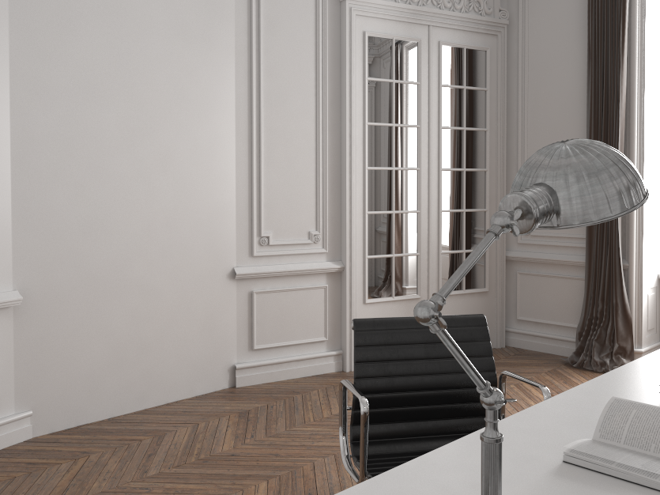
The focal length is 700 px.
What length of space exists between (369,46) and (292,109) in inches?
31.1

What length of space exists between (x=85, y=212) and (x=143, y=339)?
2.84 feet

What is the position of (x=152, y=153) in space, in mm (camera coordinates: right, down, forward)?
(-1094, -582, 4298)

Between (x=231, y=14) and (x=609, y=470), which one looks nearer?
(x=609, y=470)

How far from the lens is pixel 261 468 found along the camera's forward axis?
3469 mm

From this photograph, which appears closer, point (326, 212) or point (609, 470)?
point (609, 470)

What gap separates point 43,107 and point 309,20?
200 centimetres

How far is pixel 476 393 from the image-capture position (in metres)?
2.37

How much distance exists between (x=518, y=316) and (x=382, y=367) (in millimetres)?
3893

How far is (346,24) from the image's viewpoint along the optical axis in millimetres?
4990

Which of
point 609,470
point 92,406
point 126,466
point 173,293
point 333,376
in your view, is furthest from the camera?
point 333,376

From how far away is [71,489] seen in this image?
326cm

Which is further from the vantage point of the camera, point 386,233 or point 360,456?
point 386,233

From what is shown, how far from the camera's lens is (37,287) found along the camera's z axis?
152 inches

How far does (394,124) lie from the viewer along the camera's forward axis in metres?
5.27

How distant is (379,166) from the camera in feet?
17.2

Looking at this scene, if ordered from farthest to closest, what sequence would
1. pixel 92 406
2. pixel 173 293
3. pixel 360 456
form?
pixel 173 293
pixel 92 406
pixel 360 456

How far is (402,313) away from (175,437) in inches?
85.1

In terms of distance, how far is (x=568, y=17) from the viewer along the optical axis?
214 inches

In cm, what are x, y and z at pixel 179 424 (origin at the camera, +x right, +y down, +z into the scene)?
(-86, 101, 411)

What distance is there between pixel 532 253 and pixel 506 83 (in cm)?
144

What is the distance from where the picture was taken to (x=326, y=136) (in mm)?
5053

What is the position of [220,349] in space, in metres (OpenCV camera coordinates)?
(-0.74, 0.68, 4.76)
